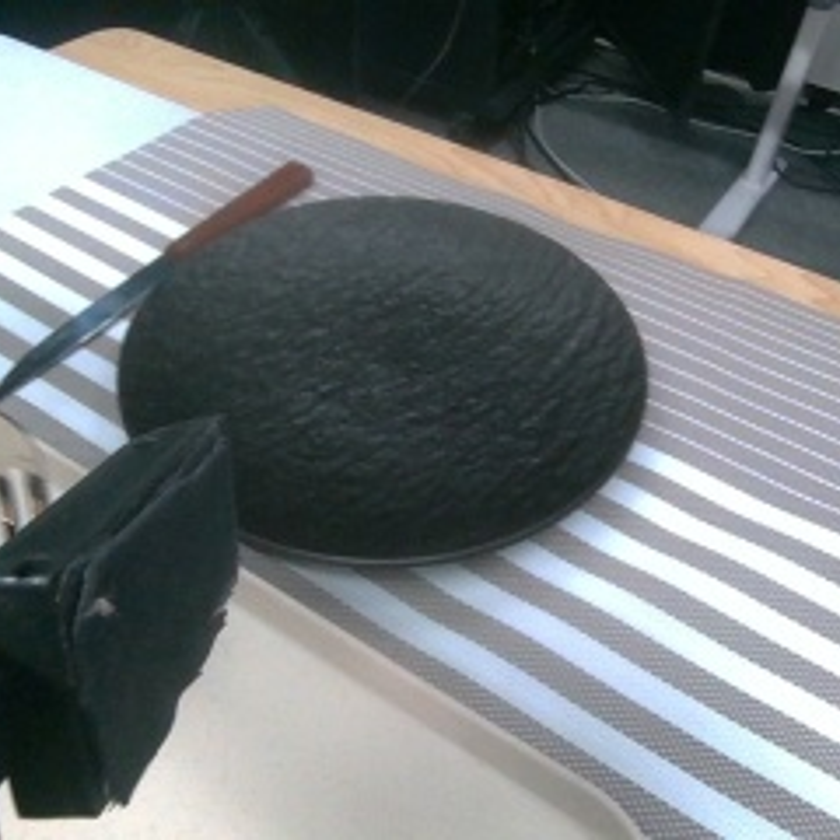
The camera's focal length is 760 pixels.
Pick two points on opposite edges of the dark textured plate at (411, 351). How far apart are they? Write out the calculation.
Actual size ≈ 20.1 cm
Opposite edges: (120, 381), (645, 381)
Size in pixels = 645 - 120 = 525 px
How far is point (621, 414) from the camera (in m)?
0.292
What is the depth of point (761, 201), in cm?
163.9
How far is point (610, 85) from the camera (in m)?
1.953
